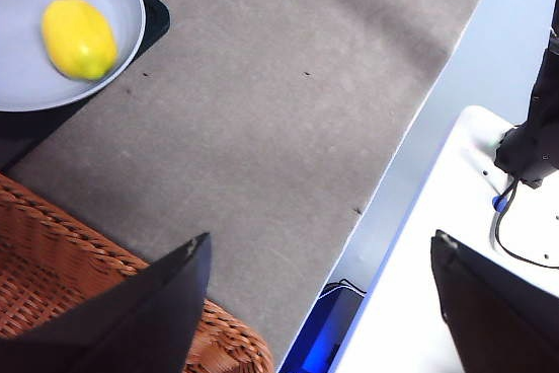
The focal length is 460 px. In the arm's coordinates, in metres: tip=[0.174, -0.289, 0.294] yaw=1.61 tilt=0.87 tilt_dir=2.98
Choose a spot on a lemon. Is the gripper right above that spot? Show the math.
Lemon: pixel (77, 33)
Going straight down, the gripper lands at: (251, 337)
Gap right in the image: about -0.165 m
Gap up in the image: about 0.239 m
Image right, in the arm's axes = (cos(yaw), sin(yaw)) = (cos(1.61), sin(1.61)) = (-0.039, 0.999)
Image up, in the arm's axes = (-sin(yaw), cos(yaw)) = (-0.999, -0.039)
Move = gap right * image right + gap up * image up = -0.165 * (-0.039, 0.999) + 0.239 * (-0.999, -0.039) = (-0.232, -0.174) m
Goal = tip + move = (0.174, -0.289) + (-0.232, -0.174) = (-0.058, -0.463) m
Length of the move = sqrt((-0.232)^2 + (-0.174)^2) = 0.290 m
Lined up (within 0.02 m)? 0.290 >= 0.02, so no
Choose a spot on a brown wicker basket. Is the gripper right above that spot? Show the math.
Brown wicker basket: pixel (53, 264)
Going straight down, the gripper lands at: (251, 337)
Gap right in the image: about -0.149 m
Gap up in the image: about 0.053 m
Image right, in the arm's axes = (cos(yaw), sin(yaw)) = (cos(1.61), sin(1.61)) = (-0.039, 0.999)
Image up, in the arm's axes = (-sin(yaw), cos(yaw)) = (-0.999, -0.039)
Move = gap right * image right + gap up * image up = -0.149 * (-0.039, 0.999) + 0.053 * (-0.999, -0.039) = (-0.047, -0.151) m
Goal = tip + move = (0.174, -0.289) + (-0.047, -0.151) = (0.127, -0.440) m
Length of the move = sqrt((-0.047)^2 + (-0.151)^2) = 0.158 m
Lined up (within 0.02 m)? 0.158 >= 0.02, so no
